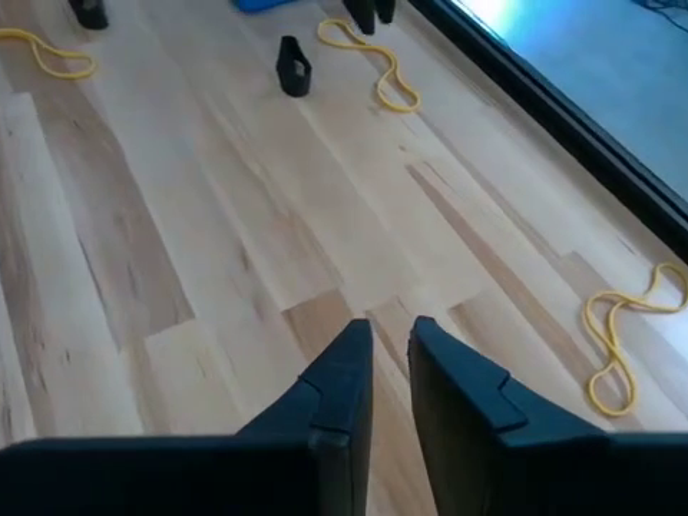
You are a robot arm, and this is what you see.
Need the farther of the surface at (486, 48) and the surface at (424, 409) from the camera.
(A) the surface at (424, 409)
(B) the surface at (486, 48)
(B)
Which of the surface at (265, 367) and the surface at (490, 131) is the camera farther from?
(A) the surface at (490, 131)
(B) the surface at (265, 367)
(A)
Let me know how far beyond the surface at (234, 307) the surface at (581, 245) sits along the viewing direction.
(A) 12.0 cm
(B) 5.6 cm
(B)
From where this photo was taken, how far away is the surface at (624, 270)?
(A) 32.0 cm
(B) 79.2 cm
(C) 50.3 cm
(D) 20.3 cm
(A)
